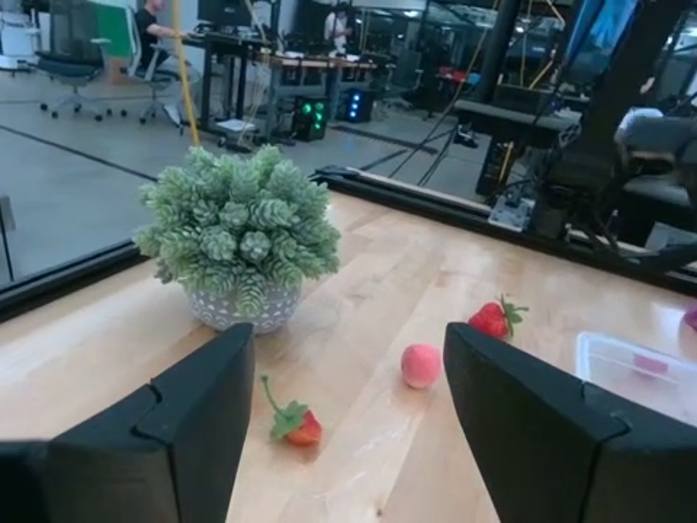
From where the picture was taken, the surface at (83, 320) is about 35 cm away.
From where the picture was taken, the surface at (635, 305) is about 58 cm away.
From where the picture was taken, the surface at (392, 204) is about 76 cm away.
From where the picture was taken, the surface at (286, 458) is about 27 cm away.
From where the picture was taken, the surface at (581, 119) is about 63 cm away.
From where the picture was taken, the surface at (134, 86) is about 452 cm away.
